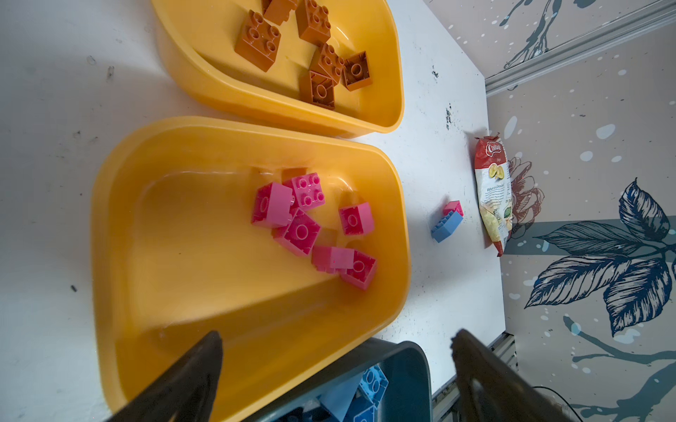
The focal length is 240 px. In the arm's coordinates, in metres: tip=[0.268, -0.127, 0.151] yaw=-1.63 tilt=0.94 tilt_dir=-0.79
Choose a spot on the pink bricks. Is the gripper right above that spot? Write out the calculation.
Pink bricks: pixel (301, 233)
Spot straight below the gripper: (224, 296)
Offset right in the image ≈ 0.058 m
Offset up in the image ≈ 0.050 m
Image right, in the arm's axes = (cos(yaw), sin(yaw)) = (cos(-1.63), sin(-1.63)) = (-0.059, -0.998)
Image up, in the arm's axes = (-sin(yaw), cos(yaw)) = (0.998, -0.059)
Move = offset right × image right + offset up × image up = 0.058 × (-0.059, -0.998) + 0.050 × (0.998, -0.059) = (0.046, -0.061) m
Goal = tip + move = (0.268, -0.127) + (0.046, -0.061) = (0.314, -0.188) m
Distance to move = √(0.046² + (-0.061)²) = 0.076 m
Lined up (within 0.02 m)? 0.076 ≥ 0.02, so no
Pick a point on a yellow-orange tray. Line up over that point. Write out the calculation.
Yellow-orange tray: pixel (109, 219)
Spot straight below the gripper: (224, 296)
Offset right in the image ≈ -0.073 m
Offset up in the image ≈ 0.047 m
Image right, in the arm's axes = (cos(yaw), sin(yaw)) = (cos(-1.63), sin(-1.63)) = (-0.059, -0.998)
Image up, in the arm's axes = (-sin(yaw), cos(yaw)) = (0.998, -0.059)
Move = offset right × image right + offset up × image up = -0.073 × (-0.059, -0.998) + 0.047 × (0.998, -0.059) = (0.051, 0.070) m
Goal = tip + move = (0.268, -0.127) + (0.051, 0.070) = (0.319, -0.057) m
Distance to move = √(0.051² + 0.070²) = 0.087 m
Lined up already (within 0.02 m)? 0.087 ≥ 0.02, so no
